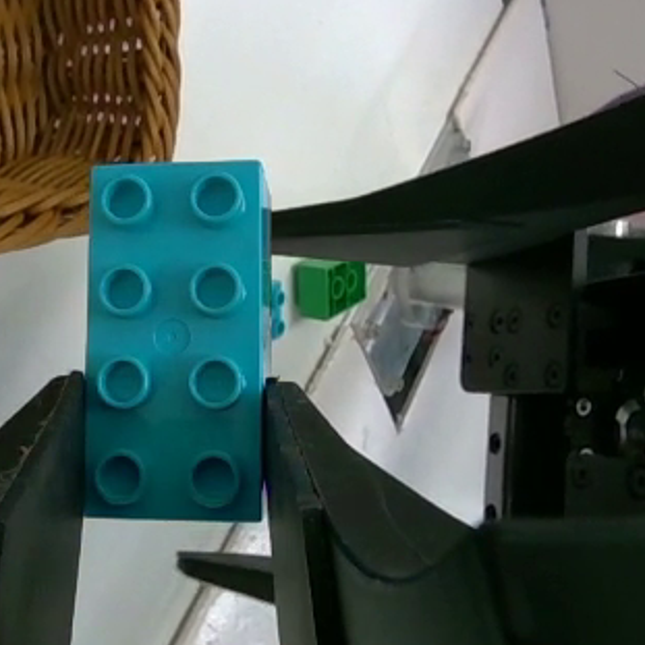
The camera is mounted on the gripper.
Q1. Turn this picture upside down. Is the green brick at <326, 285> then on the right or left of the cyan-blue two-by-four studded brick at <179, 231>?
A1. Left

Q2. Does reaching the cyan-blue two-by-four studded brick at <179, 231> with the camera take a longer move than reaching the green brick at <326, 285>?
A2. No

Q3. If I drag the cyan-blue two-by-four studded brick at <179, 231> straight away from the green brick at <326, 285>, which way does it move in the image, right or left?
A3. Left

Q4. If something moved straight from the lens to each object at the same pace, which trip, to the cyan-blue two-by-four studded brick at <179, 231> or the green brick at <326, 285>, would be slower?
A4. The green brick

